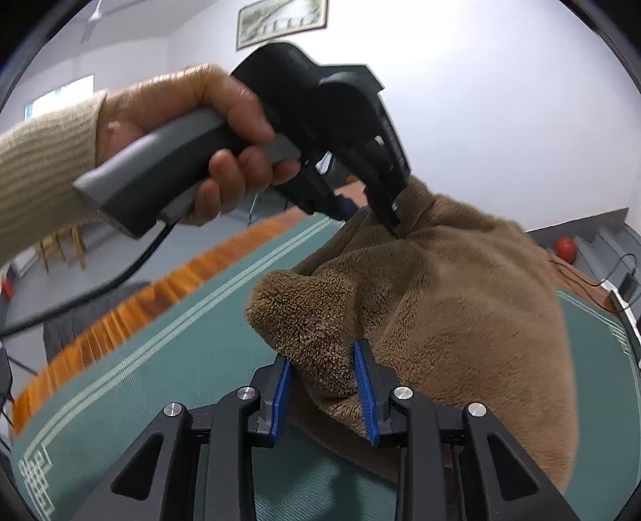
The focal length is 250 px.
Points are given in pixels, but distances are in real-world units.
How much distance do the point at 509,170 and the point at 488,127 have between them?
0.340 metres

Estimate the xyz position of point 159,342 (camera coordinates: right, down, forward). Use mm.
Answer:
(-196, 70, 238)

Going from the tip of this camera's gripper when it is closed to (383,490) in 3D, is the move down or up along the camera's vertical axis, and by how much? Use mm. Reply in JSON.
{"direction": "down", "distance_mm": 125}

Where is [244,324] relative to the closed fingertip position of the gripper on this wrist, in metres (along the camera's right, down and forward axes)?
(-0.095, 0.010, 0.143)

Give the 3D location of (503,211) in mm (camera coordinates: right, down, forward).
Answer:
(1320, -536, 1429)

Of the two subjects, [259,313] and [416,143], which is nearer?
[259,313]

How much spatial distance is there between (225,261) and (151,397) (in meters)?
0.240

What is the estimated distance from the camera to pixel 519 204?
133.2 centimetres

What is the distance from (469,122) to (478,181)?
444mm

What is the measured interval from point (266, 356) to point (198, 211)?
16.5 cm

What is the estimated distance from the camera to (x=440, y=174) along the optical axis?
157.0 cm

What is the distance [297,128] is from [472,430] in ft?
0.586

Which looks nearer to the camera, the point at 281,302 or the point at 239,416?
the point at 239,416

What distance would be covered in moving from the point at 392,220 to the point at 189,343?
0.244 metres

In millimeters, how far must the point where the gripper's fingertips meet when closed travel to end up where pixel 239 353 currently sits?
149

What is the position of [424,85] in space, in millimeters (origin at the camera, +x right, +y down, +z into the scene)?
(708, -1414, 1235)

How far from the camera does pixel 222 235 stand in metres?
1.859

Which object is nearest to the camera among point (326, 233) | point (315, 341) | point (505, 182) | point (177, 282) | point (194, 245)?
point (315, 341)

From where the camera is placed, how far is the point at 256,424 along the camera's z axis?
0.064 meters

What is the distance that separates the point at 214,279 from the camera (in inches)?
13.11

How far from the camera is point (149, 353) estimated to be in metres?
0.225

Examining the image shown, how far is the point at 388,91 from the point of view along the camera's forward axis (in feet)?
4.573

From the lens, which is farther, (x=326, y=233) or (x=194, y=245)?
(x=194, y=245)

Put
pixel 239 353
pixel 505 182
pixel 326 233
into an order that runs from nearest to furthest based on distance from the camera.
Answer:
pixel 239 353, pixel 326 233, pixel 505 182

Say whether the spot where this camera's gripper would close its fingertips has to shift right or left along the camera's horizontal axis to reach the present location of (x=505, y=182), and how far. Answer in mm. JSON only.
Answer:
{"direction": "right", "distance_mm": 1288}

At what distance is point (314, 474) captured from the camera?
0.152 meters

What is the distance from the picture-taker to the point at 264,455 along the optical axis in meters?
0.162
